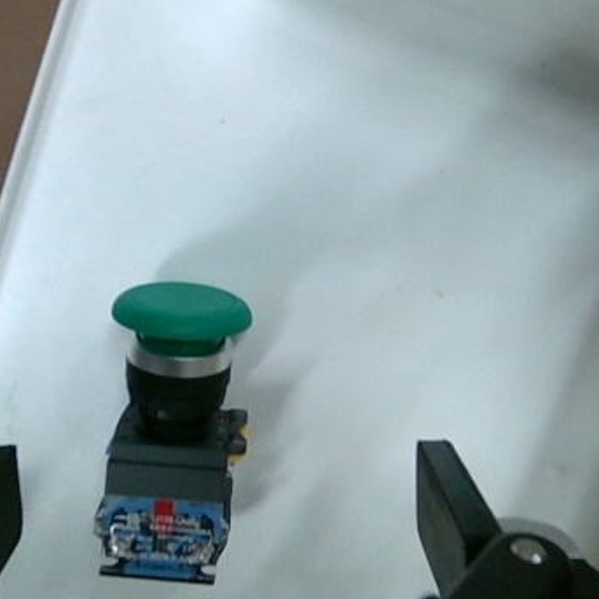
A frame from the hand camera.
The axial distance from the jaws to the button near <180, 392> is 0.020 m.
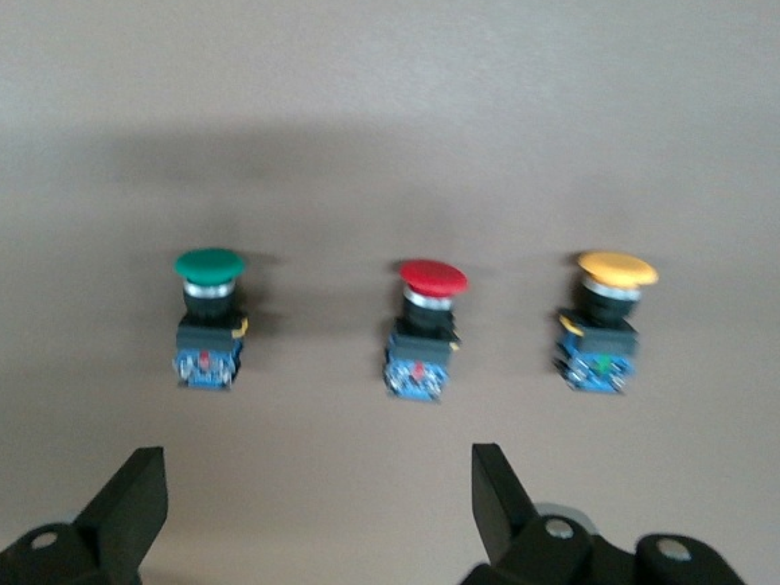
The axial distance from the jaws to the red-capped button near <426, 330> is 0.133 m.
